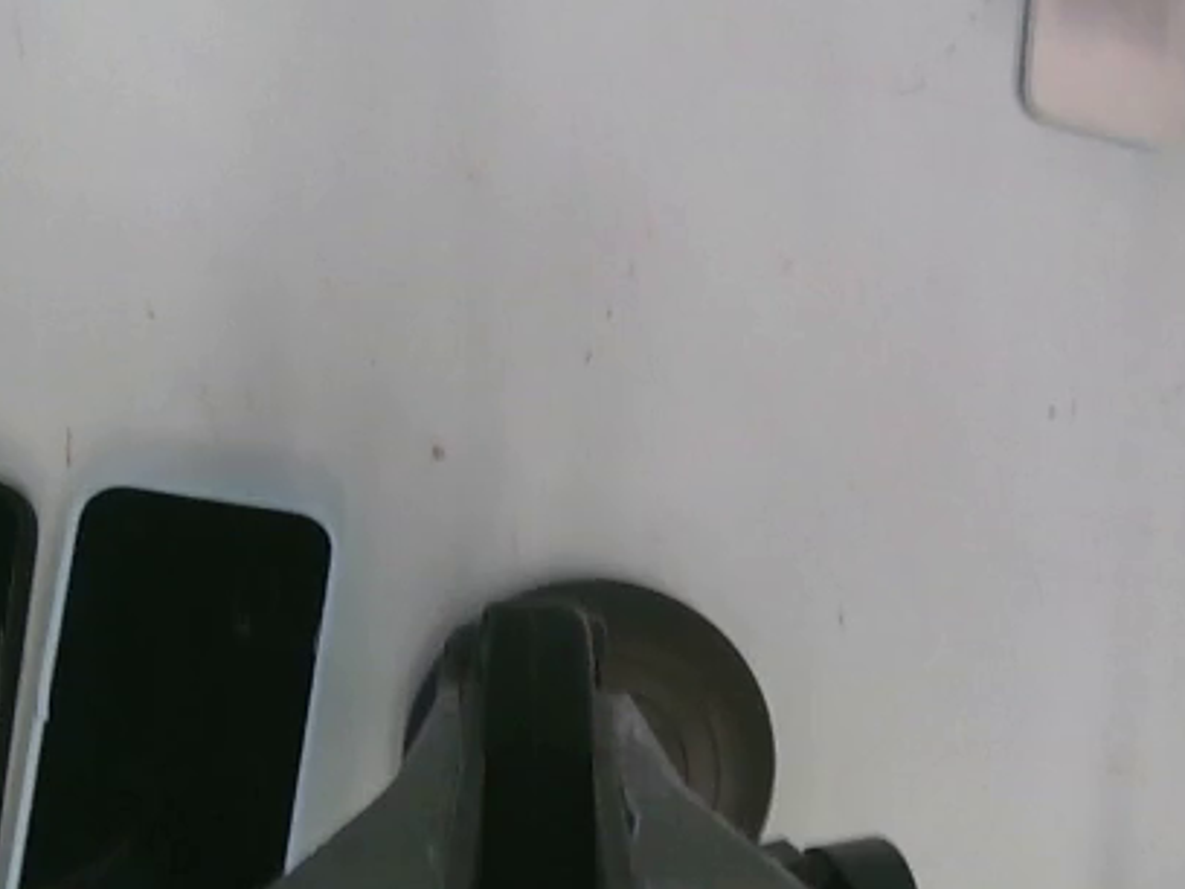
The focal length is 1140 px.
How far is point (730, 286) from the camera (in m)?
0.374
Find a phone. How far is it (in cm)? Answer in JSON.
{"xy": [178, 692], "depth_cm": 31.7}
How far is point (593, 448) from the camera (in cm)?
36.0
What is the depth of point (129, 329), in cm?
32.5
